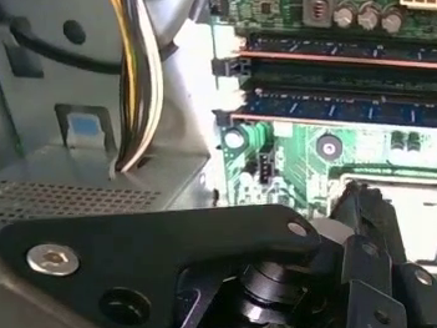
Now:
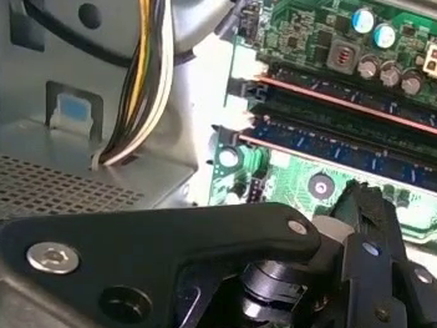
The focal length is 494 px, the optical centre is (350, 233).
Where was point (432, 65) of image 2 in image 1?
out of view
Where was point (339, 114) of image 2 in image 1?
[327, 70]
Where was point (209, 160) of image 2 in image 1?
[218, 145]
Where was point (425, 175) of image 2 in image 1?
[425, 113]
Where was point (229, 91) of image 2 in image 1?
[215, 73]
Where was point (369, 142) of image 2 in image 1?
[364, 92]
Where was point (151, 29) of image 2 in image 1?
[130, 30]
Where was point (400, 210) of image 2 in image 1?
[413, 153]
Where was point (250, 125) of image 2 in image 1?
[243, 102]
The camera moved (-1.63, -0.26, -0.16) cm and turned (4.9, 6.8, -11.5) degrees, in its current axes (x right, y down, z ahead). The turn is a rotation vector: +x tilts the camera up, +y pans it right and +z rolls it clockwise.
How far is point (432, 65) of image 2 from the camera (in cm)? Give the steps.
Same point in image 1: out of view, so can't triangulate
Estimated depth ≈ 19.1 cm
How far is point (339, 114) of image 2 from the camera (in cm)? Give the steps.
Same point in image 1: (327, 70)
Lens distortion: small
Corrected for the turn = (327, 70) rotated by (-4.9, -6.8, 11.5) degrees = (298, 107)
Parallax in x = 298 − 339 = -41 px
Pixels from centre = 298 − 350 = -52 px
Depth = (focal length × move right − pixels from centre × move ahead) ÷ parallax = (494 × (-1.63) − (-52) × (-0.16)) ÷ (-41) = (-805.22 − 8.32) ÷ (-41) = -813.54 ÷ (-41) = 19.8 cm
